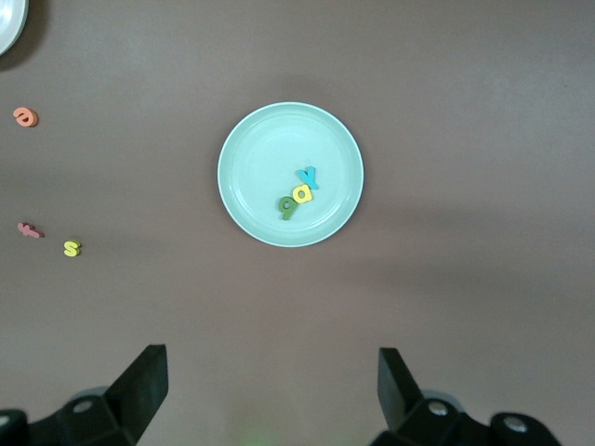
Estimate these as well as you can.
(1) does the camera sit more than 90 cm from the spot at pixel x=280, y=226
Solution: No.
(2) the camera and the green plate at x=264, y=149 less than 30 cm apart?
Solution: No.
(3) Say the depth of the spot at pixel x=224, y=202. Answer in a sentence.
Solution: The depth of the spot at pixel x=224, y=202 is 50.2 cm.
